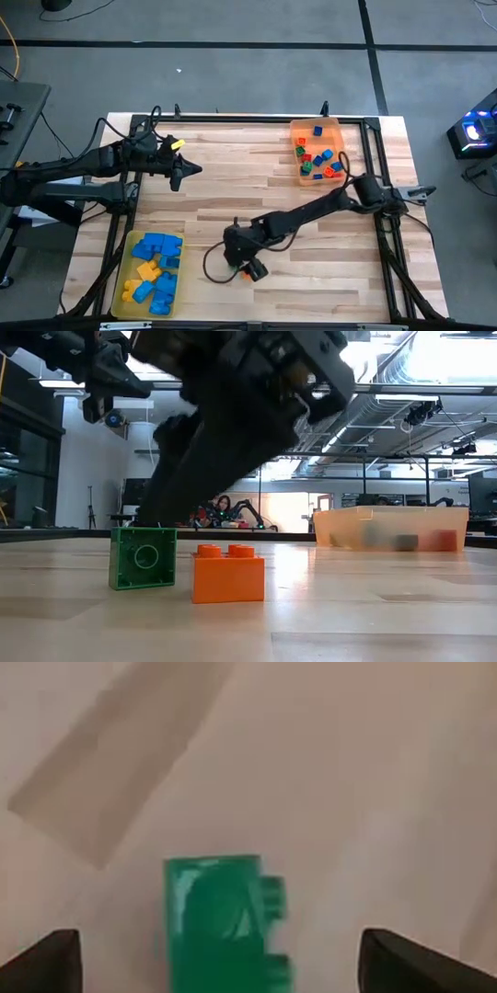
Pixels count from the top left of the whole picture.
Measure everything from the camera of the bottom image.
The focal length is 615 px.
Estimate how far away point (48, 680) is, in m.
0.171
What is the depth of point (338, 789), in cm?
15.9
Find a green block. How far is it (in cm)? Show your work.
Position in the image: (226, 941)
Edges: (165, 942), (272, 936)
Size in the image = √((272 - 165)² + (942 - 936)²) = 107 px
Physical size ≈ 2.1 cm
Depth = focal length × physical size / size in the image = 615 × 2.1 / 107 = 12.1 cm
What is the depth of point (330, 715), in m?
0.165
